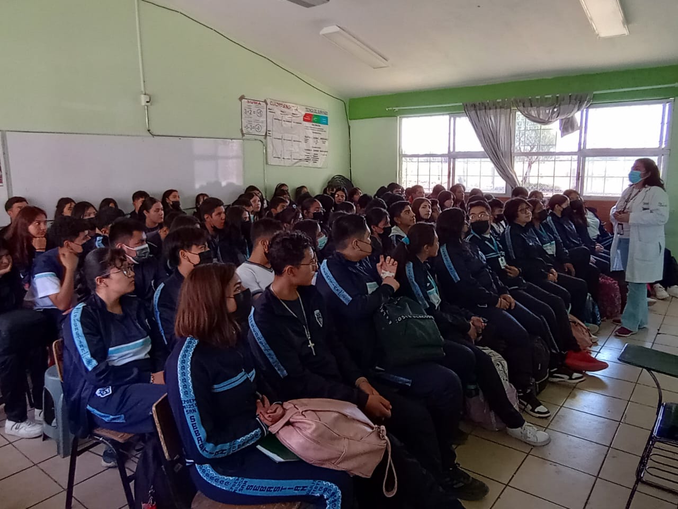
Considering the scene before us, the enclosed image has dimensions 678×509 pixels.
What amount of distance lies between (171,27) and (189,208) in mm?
2080

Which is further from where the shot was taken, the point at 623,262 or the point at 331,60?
the point at 331,60

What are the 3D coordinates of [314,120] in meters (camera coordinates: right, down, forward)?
(-0.38, -2.13, 7.60)

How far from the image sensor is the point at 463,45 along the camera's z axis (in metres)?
5.62

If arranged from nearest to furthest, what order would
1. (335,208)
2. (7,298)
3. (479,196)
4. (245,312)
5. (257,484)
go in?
1. (257,484)
2. (245,312)
3. (7,298)
4. (479,196)
5. (335,208)

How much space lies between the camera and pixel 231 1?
5.16 m

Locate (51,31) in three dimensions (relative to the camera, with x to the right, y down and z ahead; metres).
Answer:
(-2.70, -2.10, 4.49)

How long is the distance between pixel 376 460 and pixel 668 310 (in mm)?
4378

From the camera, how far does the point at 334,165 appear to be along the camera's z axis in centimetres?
819

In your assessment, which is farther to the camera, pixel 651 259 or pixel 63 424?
pixel 651 259

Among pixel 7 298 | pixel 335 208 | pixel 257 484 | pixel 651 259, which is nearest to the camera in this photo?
pixel 257 484

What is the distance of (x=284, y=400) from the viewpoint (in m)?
1.87

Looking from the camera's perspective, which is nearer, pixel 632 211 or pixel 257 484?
pixel 257 484

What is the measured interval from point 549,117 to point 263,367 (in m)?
5.96

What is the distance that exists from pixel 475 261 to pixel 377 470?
1689mm

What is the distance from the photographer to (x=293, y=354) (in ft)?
6.10

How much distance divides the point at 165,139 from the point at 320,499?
498 cm

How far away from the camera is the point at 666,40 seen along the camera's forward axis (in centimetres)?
496

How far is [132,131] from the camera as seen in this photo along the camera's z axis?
5.24 metres

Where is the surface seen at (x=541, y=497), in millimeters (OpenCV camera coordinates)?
(879, 1052, 2072)

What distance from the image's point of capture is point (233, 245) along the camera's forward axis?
12.0ft

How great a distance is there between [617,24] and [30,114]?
565 centimetres

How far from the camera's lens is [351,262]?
2367mm
